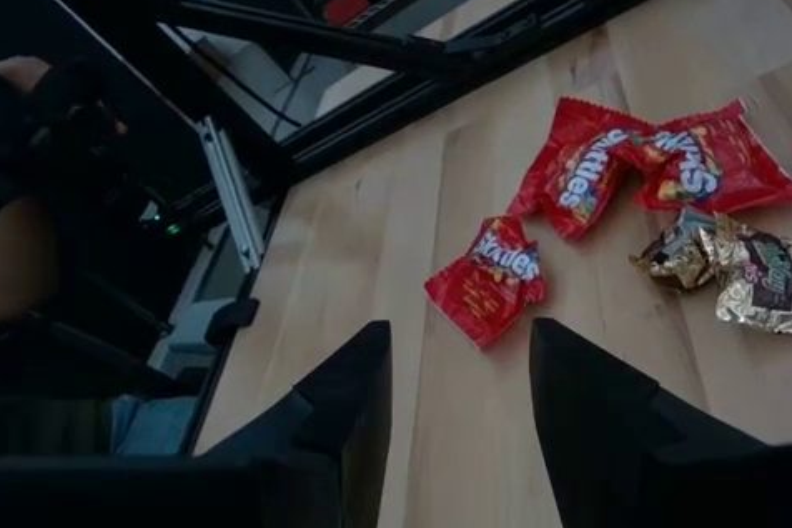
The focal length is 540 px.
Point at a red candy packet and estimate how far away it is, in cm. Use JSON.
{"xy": [488, 285], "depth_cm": 29.3}
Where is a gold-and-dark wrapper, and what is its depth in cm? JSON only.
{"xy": [766, 302], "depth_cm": 19.6}
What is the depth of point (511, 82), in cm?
43.0
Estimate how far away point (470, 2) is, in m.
0.572
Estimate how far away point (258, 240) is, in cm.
51.0
